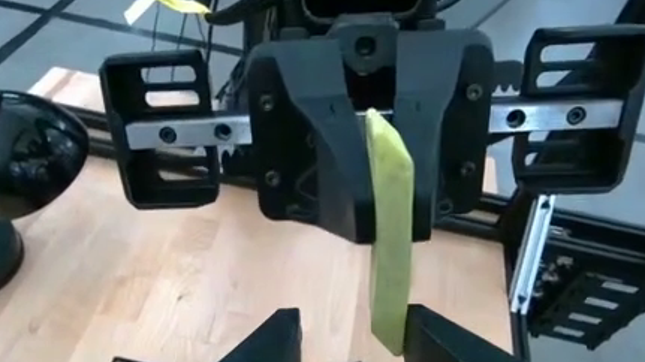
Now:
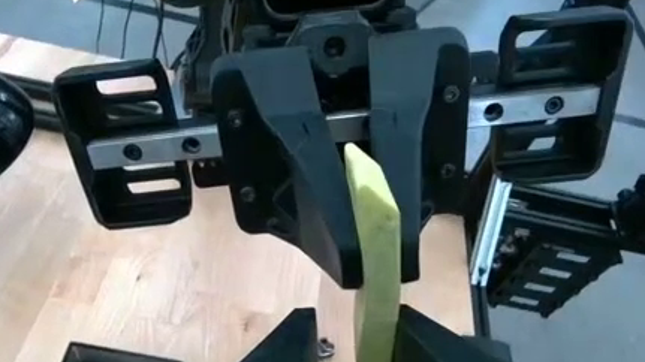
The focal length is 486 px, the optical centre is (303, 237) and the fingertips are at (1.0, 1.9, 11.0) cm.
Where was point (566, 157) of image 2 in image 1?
[589, 171]
